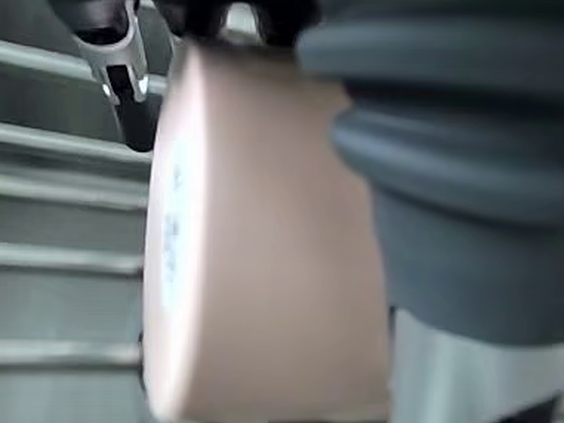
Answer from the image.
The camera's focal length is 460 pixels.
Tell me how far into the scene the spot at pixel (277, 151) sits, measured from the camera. 8.6 cm
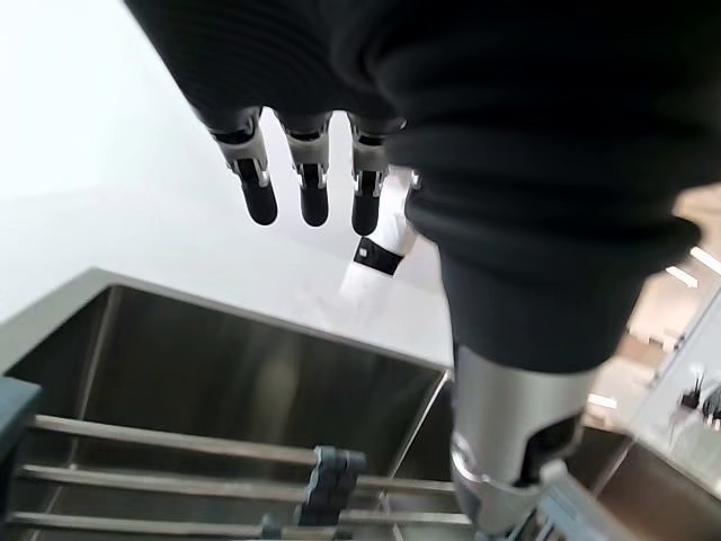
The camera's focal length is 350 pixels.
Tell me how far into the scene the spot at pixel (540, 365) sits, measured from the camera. 6.0 cm
